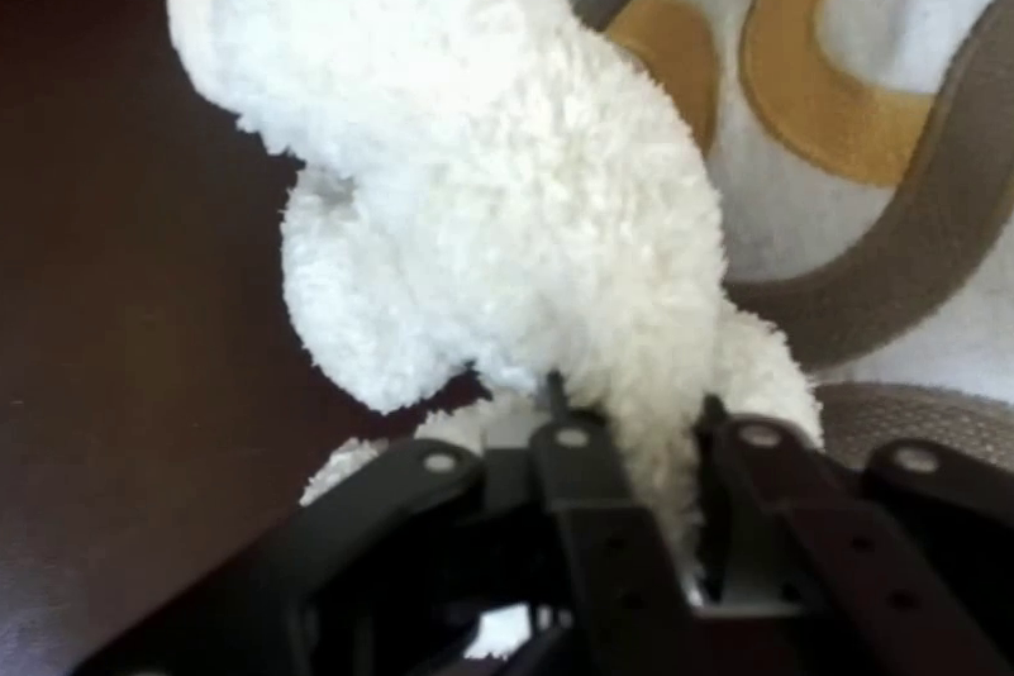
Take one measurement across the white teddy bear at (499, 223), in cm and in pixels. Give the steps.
True size ≈ 8.0 cm
Edges: (309, 354), (673, 105)
Size in pixels = √((673 - 309)² + (354 - 105)²) = 441 px
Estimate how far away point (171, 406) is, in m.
0.30
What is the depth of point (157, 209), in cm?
31.8
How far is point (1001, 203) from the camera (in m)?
0.19
